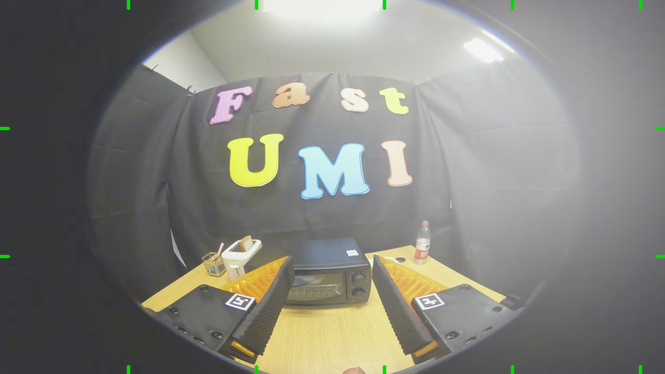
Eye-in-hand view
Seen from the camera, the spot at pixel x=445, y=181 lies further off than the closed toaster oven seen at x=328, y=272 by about 481 mm.
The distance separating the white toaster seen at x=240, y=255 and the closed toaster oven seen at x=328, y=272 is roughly 324 mm.
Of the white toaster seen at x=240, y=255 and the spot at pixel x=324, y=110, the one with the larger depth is the spot at pixel x=324, y=110.
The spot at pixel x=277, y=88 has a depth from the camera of 828 mm.
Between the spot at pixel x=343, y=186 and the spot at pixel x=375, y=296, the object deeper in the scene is the spot at pixel x=343, y=186.
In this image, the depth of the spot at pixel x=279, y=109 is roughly 826 mm.
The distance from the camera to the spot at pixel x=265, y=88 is 815 mm.
